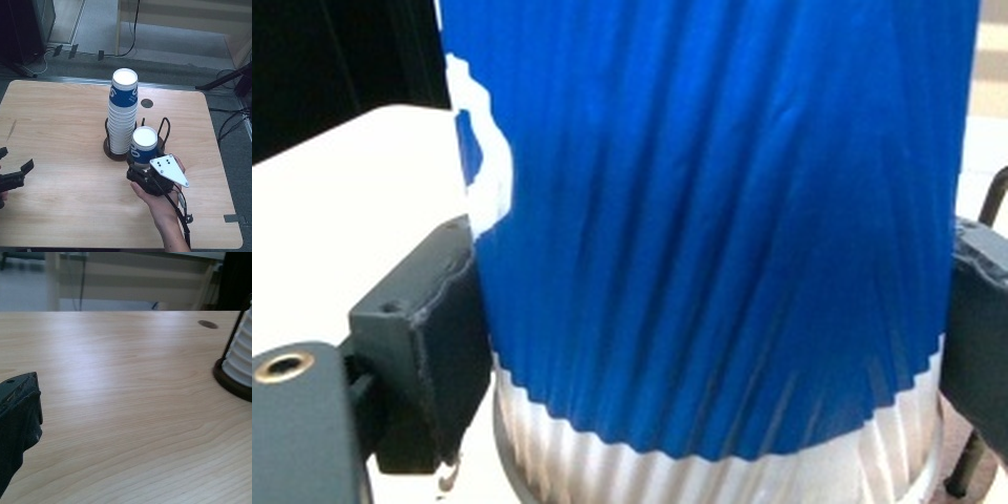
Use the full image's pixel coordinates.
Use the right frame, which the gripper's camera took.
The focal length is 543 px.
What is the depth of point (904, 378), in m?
0.07
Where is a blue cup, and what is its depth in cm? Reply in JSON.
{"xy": [707, 184], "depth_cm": 5.0}
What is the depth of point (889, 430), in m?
0.07
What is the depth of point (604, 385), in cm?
6.2
